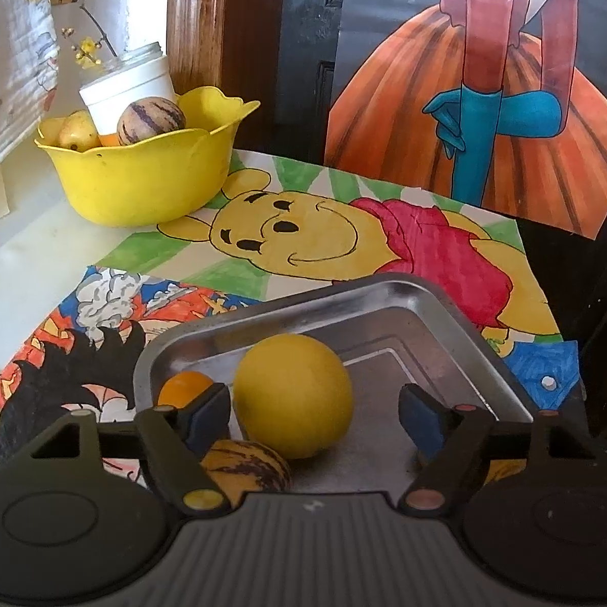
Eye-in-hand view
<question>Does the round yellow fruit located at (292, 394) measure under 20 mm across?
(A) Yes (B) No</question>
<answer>B</answer>
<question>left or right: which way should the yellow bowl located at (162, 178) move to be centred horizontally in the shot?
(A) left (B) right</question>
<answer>B</answer>
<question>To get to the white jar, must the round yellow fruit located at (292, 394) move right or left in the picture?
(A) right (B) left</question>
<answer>B</answer>
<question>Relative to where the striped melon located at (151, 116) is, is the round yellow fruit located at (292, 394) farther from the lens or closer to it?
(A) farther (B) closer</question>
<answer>B</answer>
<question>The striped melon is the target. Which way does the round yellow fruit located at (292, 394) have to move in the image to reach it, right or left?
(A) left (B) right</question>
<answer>A</answer>
